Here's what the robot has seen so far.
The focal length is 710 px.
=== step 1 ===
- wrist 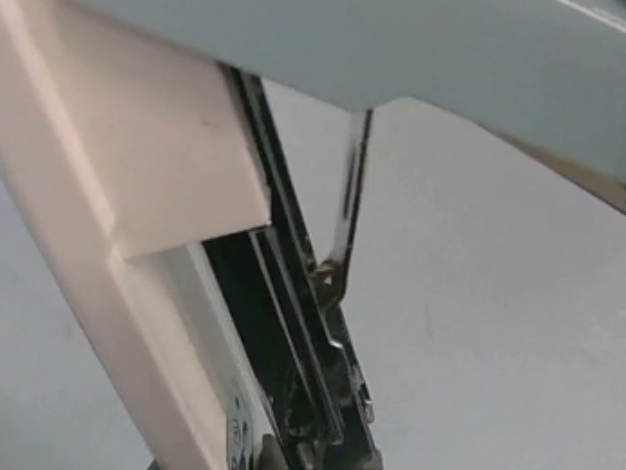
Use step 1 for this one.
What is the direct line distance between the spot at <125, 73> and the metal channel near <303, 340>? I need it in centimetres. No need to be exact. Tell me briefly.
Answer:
approx 4 centimeters
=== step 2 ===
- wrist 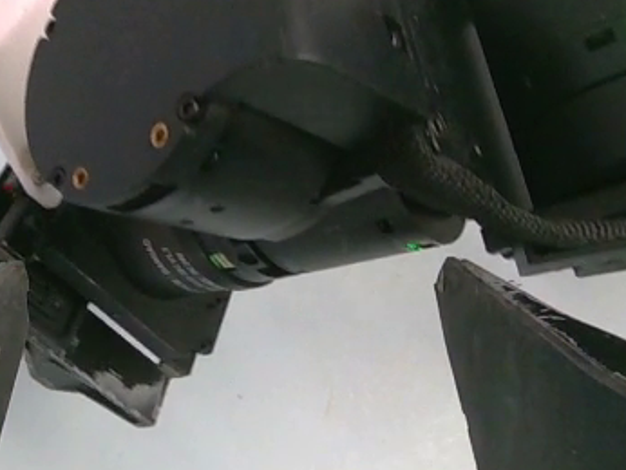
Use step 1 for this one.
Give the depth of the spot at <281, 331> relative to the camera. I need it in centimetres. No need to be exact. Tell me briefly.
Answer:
9 centimeters or so.
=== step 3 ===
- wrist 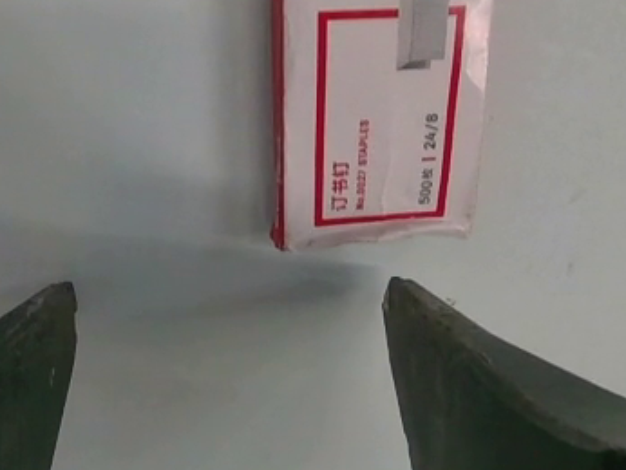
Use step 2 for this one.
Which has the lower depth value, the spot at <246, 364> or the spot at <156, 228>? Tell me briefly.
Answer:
The spot at <156, 228> sits closer.
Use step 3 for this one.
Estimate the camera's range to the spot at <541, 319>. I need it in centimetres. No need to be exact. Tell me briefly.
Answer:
It's roughly 18 centimeters from the lens.
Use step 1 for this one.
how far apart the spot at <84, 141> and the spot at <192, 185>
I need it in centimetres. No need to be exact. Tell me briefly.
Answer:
About 1 centimeter, straight-line.
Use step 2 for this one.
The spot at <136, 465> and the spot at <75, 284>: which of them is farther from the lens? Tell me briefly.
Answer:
The spot at <136, 465> is the more distant one.
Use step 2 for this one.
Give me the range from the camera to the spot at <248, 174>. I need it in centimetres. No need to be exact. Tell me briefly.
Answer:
The camera is 15 centimeters from the spot at <248, 174>.
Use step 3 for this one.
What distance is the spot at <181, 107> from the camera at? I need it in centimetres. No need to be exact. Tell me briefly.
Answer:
13 centimeters.
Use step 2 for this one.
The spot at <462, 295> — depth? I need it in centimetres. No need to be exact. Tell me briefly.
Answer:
That's 14 centimeters.
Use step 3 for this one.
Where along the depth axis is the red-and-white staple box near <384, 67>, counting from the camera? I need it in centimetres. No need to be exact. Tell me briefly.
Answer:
About 12 centimeters from the camera.
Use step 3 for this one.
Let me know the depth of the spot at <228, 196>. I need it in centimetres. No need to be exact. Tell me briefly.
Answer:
14 centimeters.
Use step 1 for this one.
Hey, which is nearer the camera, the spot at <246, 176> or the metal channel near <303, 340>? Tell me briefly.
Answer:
The spot at <246, 176> is nearer the lens.
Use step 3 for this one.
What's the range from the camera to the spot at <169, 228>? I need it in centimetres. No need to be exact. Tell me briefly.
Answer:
Roughly 14 centimeters from the viewpoint.
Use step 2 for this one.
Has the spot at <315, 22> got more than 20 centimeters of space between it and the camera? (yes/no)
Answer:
No
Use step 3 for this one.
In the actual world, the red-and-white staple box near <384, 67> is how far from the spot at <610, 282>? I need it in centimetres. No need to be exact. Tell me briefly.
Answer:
Just about 9 centimeters.
